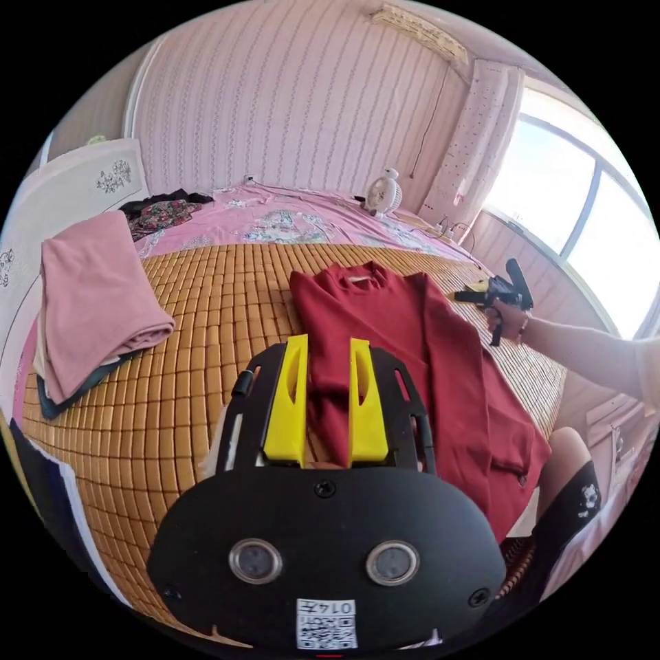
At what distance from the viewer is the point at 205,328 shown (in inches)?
10.85

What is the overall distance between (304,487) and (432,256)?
94.0cm

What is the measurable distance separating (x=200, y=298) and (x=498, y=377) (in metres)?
0.655

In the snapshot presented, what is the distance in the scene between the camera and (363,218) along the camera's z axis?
2.863 ft

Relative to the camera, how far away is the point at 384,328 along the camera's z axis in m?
0.365

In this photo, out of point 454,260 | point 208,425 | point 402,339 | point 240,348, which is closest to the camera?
point 208,425

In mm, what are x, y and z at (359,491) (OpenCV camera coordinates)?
(8, 44, 44)

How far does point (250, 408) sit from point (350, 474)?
4.7 cm

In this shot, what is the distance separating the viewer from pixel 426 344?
357 mm

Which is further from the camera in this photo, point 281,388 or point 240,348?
point 240,348

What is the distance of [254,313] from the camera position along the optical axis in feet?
1.050

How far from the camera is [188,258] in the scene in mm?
390

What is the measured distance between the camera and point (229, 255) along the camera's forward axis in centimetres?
42.7

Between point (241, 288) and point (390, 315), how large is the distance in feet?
1.024

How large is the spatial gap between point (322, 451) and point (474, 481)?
0.787ft

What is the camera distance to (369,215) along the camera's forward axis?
0.947 meters

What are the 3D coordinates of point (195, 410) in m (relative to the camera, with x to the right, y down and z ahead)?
(-0.174, 0.094, 0.198)

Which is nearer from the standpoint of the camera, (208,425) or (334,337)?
(208,425)

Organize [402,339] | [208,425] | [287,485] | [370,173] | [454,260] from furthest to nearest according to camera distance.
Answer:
[370,173]
[454,260]
[402,339]
[208,425]
[287,485]

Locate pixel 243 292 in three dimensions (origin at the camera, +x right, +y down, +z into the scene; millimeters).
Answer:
(-174, -86, 348)

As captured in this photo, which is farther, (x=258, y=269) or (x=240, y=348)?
(x=258, y=269)

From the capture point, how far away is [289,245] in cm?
52.6
